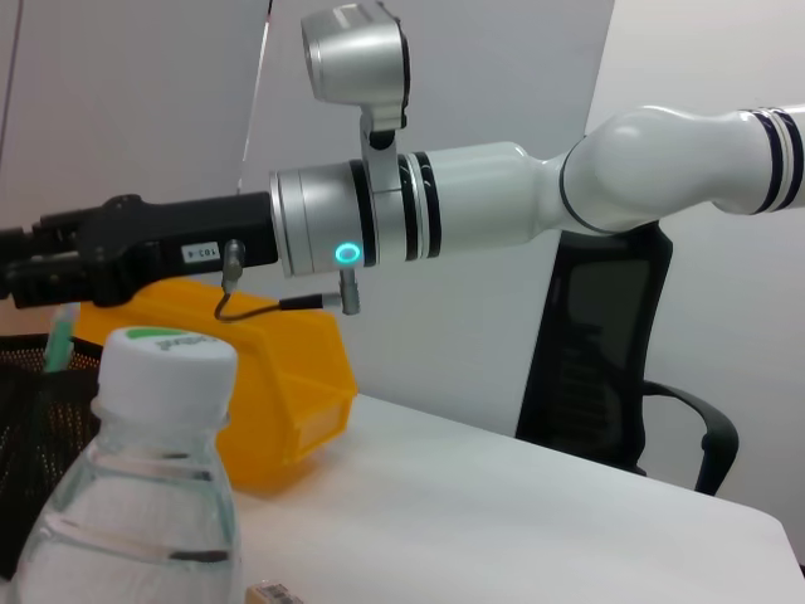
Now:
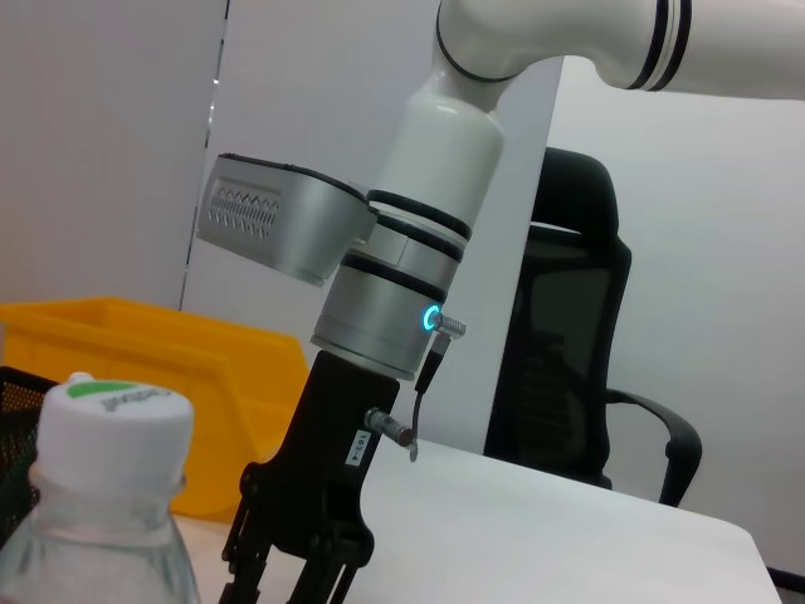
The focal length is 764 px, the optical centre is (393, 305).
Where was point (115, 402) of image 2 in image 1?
[168, 343]
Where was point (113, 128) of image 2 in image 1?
[162, 111]
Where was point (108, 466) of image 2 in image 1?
[162, 398]
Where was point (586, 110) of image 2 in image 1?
[630, 99]
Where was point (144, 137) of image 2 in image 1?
[190, 120]
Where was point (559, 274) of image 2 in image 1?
[597, 265]
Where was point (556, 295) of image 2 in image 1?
[594, 285]
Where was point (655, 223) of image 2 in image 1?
[699, 215]
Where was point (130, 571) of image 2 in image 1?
[179, 496]
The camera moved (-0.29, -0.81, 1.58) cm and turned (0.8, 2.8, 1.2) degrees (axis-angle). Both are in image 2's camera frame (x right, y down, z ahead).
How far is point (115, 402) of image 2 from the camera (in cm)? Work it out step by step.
Match in image 1: (168, 343)
Lens distortion: small
With the camera's turn undone = (168, 343) rotated by (-0.8, -2.8, -1.2) degrees = (128, 360)
Shift in y = 360 − 402 = -42 px
Pixels from centre = 360 − 305 = 55 px
Depth = (focal length × move down − pixels from centre × move ahead) ÷ shift = (764 × (-0.81) − 55 × 1.58) ÷ (-42) = (-618.84 − 86.9) ÷ (-42) = -705.74 ÷ (-42) = 16.8 cm
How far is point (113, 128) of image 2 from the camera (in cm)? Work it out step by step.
Match in image 1: (162, 111)
Lens distortion: small
With the camera's turn undone = (162, 111) rotated by (-0.8, -2.8, -1.2) degrees = (117, 125)
Shift in x = 117 − 113 = 4 px, too small to triangulate
Estimated depth ≈ 72.4 cm
